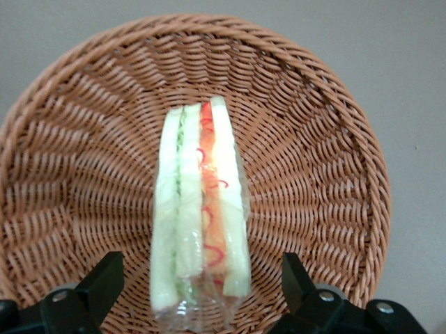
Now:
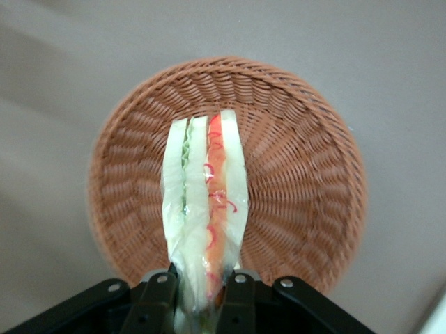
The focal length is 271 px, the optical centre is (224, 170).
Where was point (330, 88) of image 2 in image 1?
hidden
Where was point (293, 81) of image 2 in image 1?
[310, 61]
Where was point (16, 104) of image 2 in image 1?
out of view
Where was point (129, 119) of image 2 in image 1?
[72, 84]
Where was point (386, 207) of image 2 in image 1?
[390, 236]
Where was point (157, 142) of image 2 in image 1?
[111, 129]
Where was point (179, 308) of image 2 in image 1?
moved
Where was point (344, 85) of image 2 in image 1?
[351, 88]
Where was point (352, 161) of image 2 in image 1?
[376, 172]
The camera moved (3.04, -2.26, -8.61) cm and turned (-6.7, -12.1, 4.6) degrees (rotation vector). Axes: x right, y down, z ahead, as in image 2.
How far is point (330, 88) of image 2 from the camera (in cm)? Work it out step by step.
Same point in image 1: hidden, so can't triangulate
Depth ~ 30.6 cm
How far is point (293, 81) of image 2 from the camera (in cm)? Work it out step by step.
Same point in image 1: (310, 61)
Lens distortion: small
With the camera's turn undone = (310, 61) rotated by (6.7, 12.1, -4.6) degrees = (374, -1)
Shift in y = -1 - 81 = -82 px
Pixels from centre = -1 - 170 = -171 px
Depth = (focal length * move down - pixels from centre * move ahead) / shift = (271 * (-2.26) - (-171) * (-8.61)) / (-82) = (-612.46 - 1472.31) / (-82) = -2084.77 / (-82) = 25.4 cm
